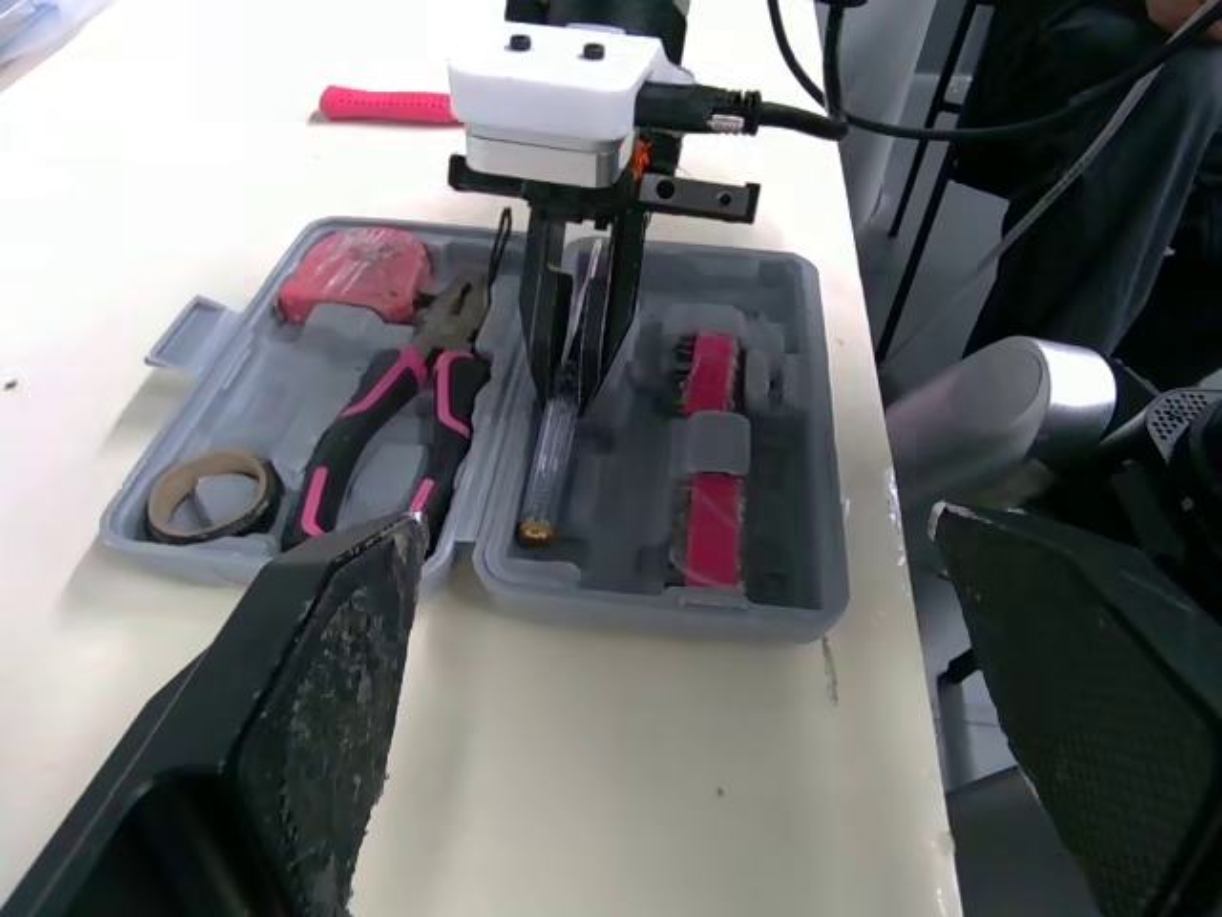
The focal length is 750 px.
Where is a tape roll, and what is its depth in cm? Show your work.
Position in the image: (176, 486)
Edge pixels: (148, 508), (281, 482)
Size in pixels = sqrt((281 - 148)**2 + (508 - 482)**2) = 136 px
Physical size ~ 4.4 cm
Distance from the camera = focal length * physical size / size in pixels = 750 * 4.4 / 136 = 24.3 cm
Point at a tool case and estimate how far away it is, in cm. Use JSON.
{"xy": [273, 381], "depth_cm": 29.3}
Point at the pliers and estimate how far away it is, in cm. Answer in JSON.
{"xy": [447, 323], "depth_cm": 30.5}
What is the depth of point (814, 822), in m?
0.203
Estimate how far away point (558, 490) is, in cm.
25.7
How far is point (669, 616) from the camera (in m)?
0.224
